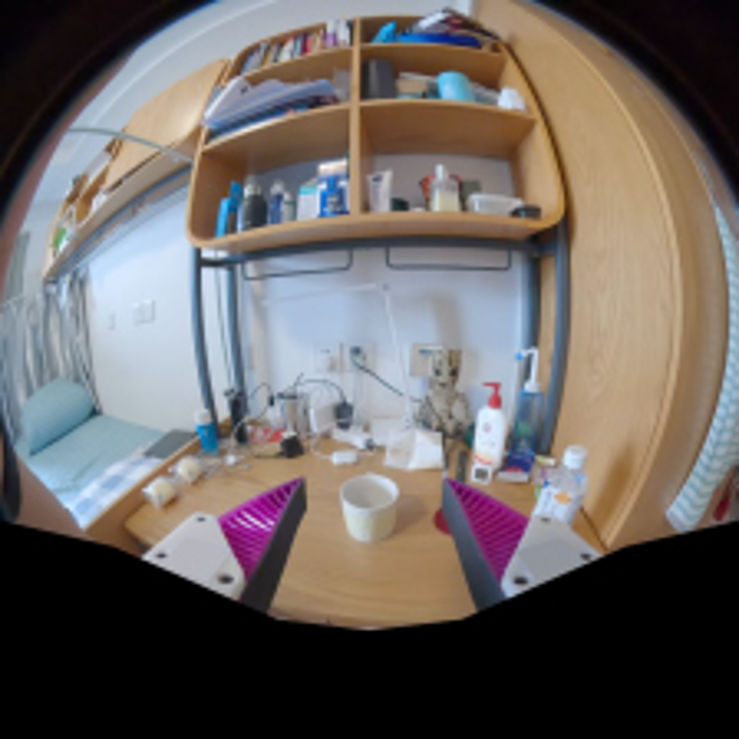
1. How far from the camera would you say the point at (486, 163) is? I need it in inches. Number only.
24.1
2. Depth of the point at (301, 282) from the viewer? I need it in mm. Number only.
773
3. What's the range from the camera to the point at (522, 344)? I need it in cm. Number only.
71.6
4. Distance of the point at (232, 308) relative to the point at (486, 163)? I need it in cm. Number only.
86.5
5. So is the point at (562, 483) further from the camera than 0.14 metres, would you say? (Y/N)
Y.
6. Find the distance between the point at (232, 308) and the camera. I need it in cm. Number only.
78.3
